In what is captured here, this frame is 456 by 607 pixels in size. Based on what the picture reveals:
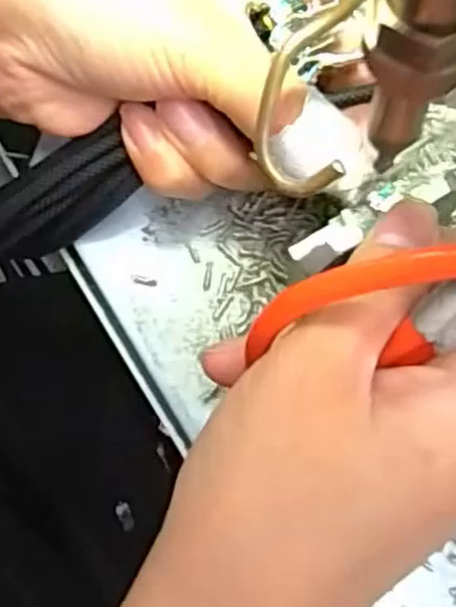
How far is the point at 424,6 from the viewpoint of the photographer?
10.8 centimetres

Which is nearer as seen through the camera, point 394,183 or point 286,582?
point 286,582

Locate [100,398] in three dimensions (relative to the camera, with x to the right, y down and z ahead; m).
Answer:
(-0.066, 0.049, 0.399)

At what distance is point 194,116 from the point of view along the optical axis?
0.193 metres

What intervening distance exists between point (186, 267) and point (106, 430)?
0.184 meters

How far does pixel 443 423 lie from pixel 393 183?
65 mm

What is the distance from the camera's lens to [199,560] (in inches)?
5.84

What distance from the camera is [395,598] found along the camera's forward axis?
0.667 ft

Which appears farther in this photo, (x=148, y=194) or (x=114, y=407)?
(x=114, y=407)

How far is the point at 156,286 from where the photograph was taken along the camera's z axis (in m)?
0.231

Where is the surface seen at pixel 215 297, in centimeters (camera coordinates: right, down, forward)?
(-0.4, -0.2, 23.0)

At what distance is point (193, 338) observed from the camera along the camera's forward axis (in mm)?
227

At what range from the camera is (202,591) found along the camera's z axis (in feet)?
0.483

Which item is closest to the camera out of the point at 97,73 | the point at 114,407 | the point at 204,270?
the point at 97,73

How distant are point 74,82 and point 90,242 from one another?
0.196ft

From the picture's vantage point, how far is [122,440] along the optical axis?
15.47 inches

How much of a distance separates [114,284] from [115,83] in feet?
0.223

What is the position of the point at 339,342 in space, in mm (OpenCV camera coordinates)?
(24, 8, 156)

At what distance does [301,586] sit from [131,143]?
0.394 ft

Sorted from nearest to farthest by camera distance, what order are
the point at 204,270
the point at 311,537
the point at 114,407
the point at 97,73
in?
1. the point at 311,537
2. the point at 97,73
3. the point at 204,270
4. the point at 114,407

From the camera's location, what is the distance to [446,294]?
0.493 feet

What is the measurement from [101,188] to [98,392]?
0.201 m

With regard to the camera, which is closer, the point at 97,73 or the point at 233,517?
the point at 233,517
